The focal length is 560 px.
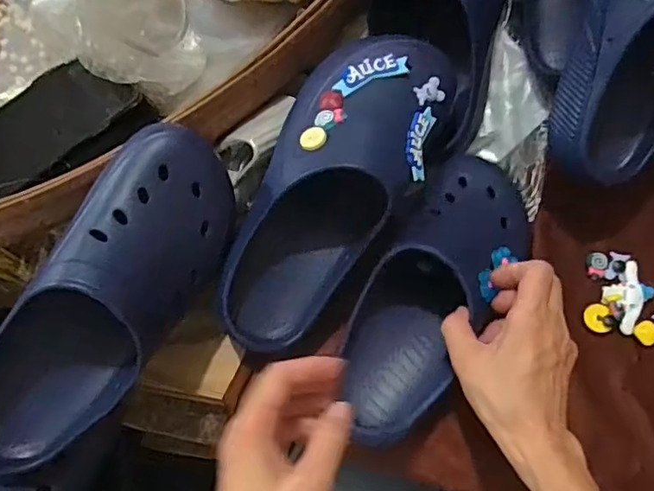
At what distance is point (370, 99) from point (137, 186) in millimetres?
191

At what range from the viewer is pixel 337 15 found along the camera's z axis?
562 millimetres

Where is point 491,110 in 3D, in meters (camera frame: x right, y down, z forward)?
(0.157, -0.130, 0.537)

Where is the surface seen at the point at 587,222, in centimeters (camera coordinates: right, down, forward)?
(24.4, -2.2, 52.5)

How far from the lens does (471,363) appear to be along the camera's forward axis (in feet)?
1.250

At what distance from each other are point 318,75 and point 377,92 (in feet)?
0.176

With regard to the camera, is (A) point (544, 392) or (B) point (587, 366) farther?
(B) point (587, 366)

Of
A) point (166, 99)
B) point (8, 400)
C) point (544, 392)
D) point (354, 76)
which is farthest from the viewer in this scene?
point (166, 99)

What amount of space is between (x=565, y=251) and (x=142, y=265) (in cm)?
36.6

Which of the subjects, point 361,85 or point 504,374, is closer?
point 504,374

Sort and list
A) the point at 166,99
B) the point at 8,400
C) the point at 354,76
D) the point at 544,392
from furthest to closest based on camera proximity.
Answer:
the point at 166,99
the point at 354,76
the point at 8,400
the point at 544,392

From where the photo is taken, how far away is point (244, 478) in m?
0.318

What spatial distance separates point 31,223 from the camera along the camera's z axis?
458 millimetres

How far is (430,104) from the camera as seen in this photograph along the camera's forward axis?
1.525 ft

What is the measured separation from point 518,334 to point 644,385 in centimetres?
17.0

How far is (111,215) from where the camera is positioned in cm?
39.6

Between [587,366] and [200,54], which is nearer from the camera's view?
[587,366]

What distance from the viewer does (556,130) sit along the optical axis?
459 millimetres

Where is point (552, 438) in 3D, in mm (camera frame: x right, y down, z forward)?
(140, 119, 347)

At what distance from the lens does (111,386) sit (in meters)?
0.433

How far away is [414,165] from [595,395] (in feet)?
0.790

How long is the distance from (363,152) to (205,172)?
12.2cm

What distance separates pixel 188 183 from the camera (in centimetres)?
41.8
